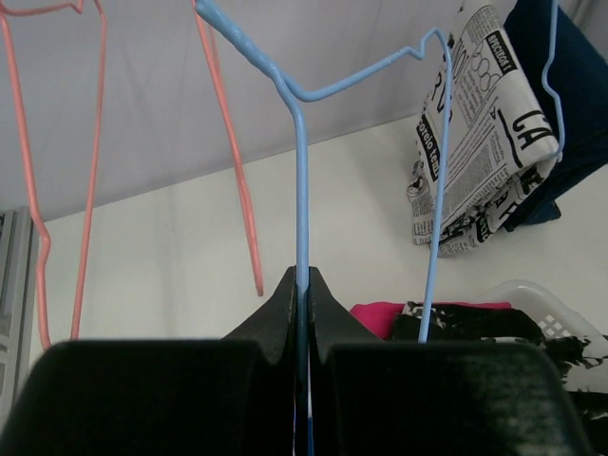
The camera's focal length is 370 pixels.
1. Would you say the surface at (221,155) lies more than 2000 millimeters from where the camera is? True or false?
false
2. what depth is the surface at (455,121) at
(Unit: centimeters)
Roughly 49 centimeters.
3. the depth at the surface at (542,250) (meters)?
The surface at (542,250) sits about 0.56 meters away.
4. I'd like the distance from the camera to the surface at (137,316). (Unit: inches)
Looks like 22 inches.
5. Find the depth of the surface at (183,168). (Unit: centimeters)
It's 71 centimeters away.
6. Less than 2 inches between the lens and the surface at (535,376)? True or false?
true
